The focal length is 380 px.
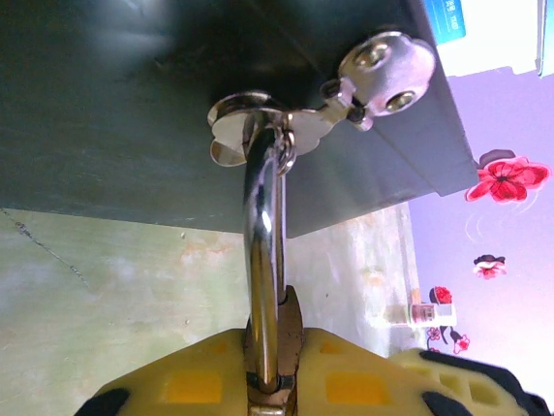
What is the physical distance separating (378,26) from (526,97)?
672 mm

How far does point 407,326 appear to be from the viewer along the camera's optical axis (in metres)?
0.468

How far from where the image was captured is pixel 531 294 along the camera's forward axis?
0.557 m

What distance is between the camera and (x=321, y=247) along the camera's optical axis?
0.929ft

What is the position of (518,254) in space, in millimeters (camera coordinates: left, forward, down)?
(-360, 571, 69)

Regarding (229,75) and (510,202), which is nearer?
(229,75)

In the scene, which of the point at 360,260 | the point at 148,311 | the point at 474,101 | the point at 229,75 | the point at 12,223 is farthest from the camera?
the point at 474,101

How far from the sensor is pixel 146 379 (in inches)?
2.64

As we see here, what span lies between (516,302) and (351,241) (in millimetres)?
378

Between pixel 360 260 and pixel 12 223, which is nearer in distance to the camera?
pixel 12 223

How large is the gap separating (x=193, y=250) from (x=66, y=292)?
0.059 meters

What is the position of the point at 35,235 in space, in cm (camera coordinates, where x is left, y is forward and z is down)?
(7.0, 10.8, 0.8)

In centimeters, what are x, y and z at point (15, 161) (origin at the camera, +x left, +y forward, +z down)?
(6.0, 8.5, -1.1)

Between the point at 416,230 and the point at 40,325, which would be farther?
the point at 416,230

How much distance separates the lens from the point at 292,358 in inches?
3.05

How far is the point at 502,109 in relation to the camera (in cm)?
61.2

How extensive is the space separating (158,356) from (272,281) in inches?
3.68

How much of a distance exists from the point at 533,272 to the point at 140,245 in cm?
60.2

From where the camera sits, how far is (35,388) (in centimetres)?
10.2

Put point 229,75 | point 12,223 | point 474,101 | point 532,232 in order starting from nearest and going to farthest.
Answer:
point 229,75 → point 12,223 → point 532,232 → point 474,101

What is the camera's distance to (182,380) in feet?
0.230

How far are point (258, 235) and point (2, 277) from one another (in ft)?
0.259

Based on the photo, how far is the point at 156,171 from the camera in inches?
3.97
